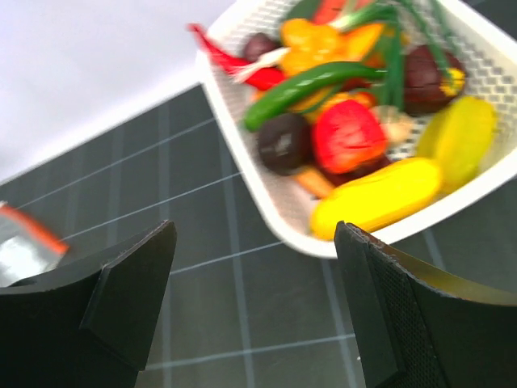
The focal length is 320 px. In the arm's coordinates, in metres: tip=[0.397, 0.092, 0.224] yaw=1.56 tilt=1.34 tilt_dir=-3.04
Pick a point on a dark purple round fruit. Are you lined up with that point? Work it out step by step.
Dark purple round fruit: pixel (284, 145)
Where the gripper would land if it went straight down: (348, 289)
Offset right in the image ≈ -0.027 m
Offset up in the image ≈ 0.124 m
Image right, in the arm's axes = (cos(yaw), sin(yaw)) = (cos(1.56), sin(1.56)) = (0.011, 1.000)
Image up, in the arm's axes = (-sin(yaw), cos(yaw)) = (-1.000, 0.011)
Move = offset right * image right + offset up * image up = -0.027 * (0.011, 1.000) + 0.124 * (-1.000, 0.011) = (-0.124, -0.026) m
New position = tip + move = (0.397, 0.092) + (-0.124, -0.026) = (0.273, 0.066) m
Distance to move = sqrt((-0.124)^2 + (-0.026)^2) = 0.127 m
Lined up (within 0.02 m)? 0.127 >= 0.02, so no
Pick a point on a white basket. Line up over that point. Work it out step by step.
White basket: pixel (284, 205)
Where the gripper would land if it went straight down: (348, 289)
Offset right in the image ≈ -0.042 m
Offset up in the image ≈ 0.076 m
Image right, in the arm's axes = (cos(yaw), sin(yaw)) = (cos(1.56), sin(1.56)) = (0.011, 1.000)
Image up, in the arm's axes = (-sin(yaw), cos(yaw)) = (-1.000, 0.011)
Move = offset right * image right + offset up * image up = -0.042 * (0.011, 1.000) + 0.076 * (-1.000, 0.011) = (-0.076, -0.041) m
New position = tip + move = (0.397, 0.092) + (-0.076, -0.041) = (0.321, 0.051) m
Distance to move = sqrt((-0.076)^2 + (-0.041)^2) = 0.086 m
Lined up before moving (within 0.02 m)? 0.086 >= 0.02, so no
